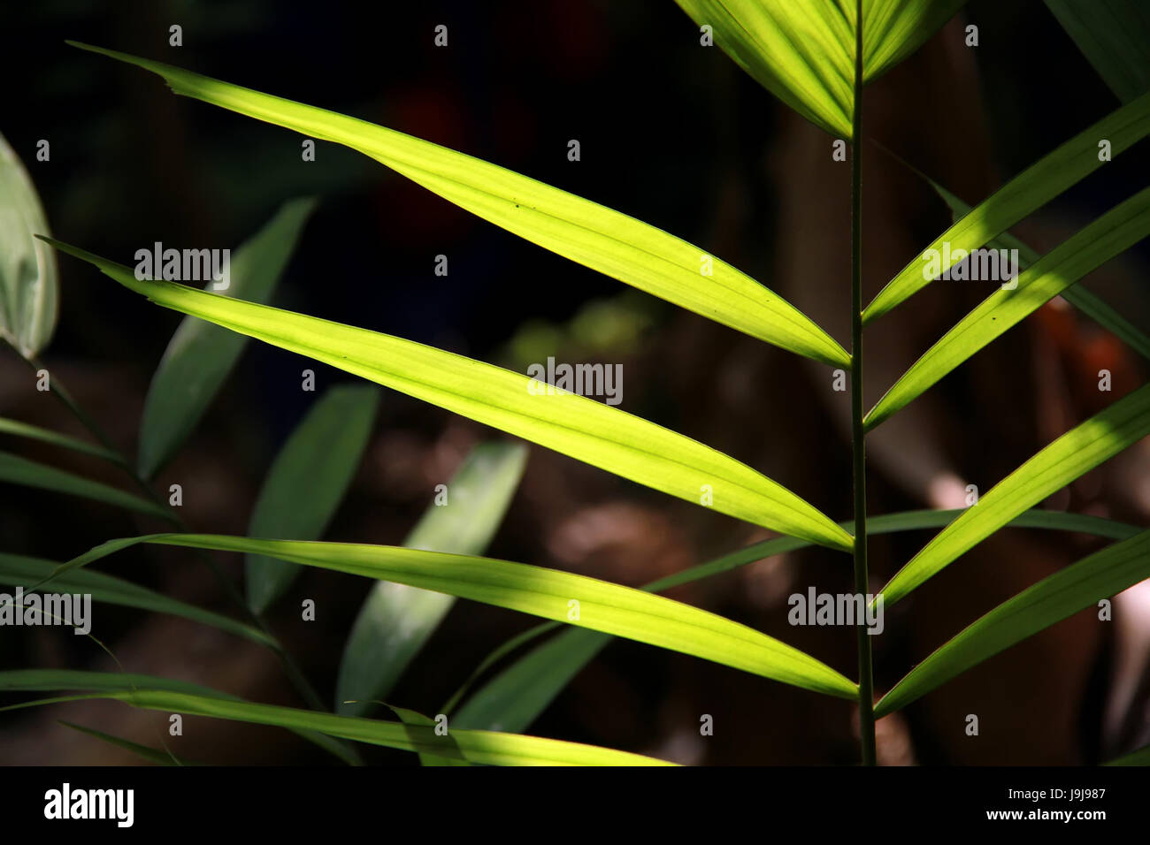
Tip to tip, the bright green leaflet at (512, 408) measures about 24.0cm.
